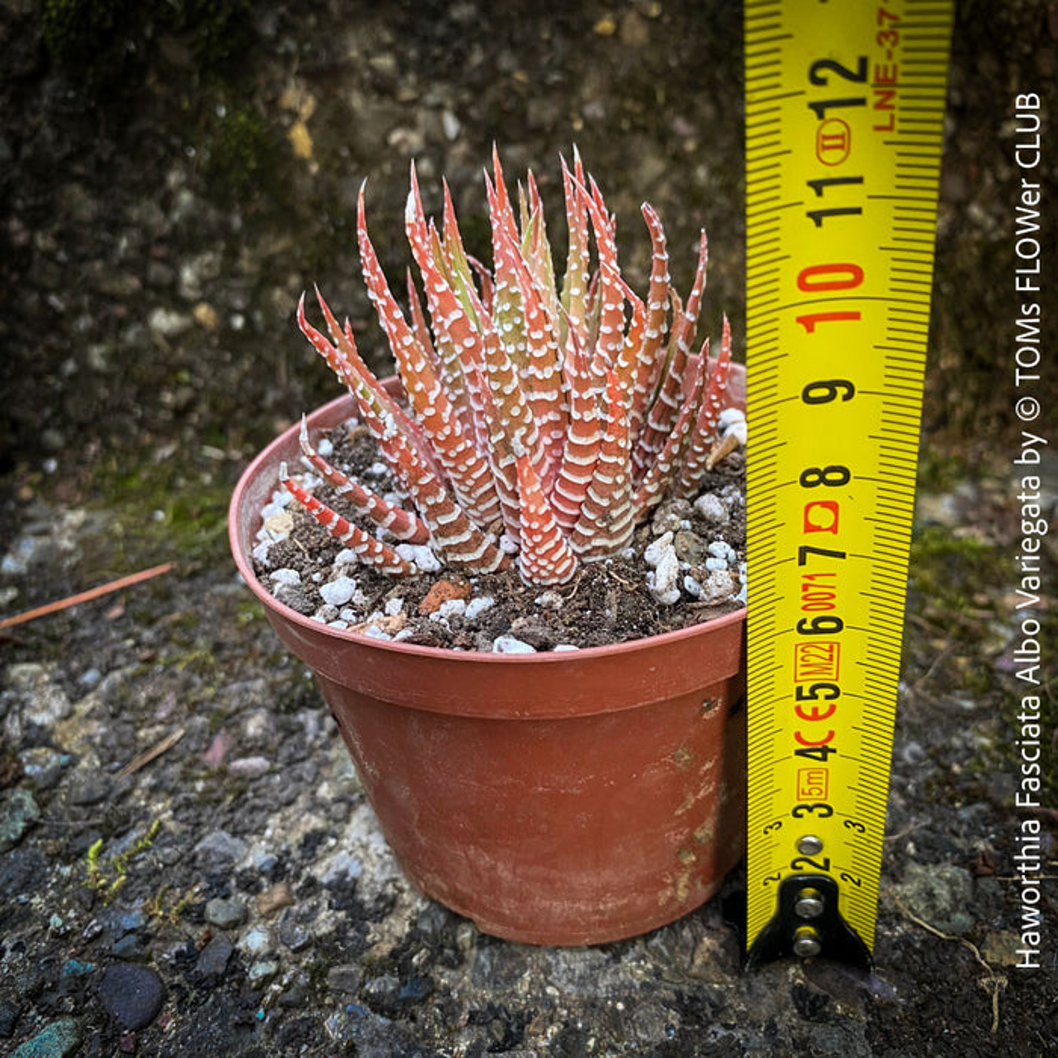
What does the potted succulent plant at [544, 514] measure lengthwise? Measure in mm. 99
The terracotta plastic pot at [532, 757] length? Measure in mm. 73
